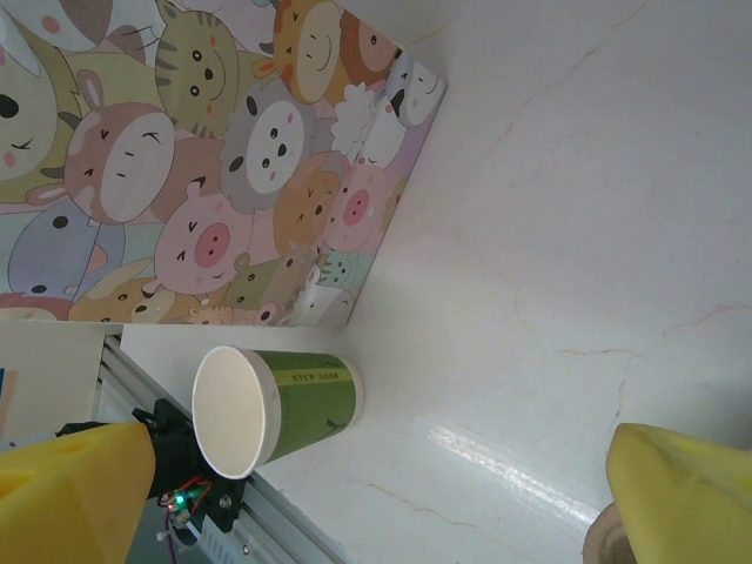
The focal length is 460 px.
Suppose the cartoon-printed paper gift bag located at 207,163 moved straight down the image without any sideways drift. Would it end up in the right half of the frame? Format: JSON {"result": "no"}
To get farther from the lidless green cup, which way should the gripper slide sideways in the camera's view, left or right? Format: JSON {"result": "right"}
Viewing the camera frame through a mirror by mistake, on which side of the gripper would the lidless green cup seem to be, right or left? Format: JSON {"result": "right"}
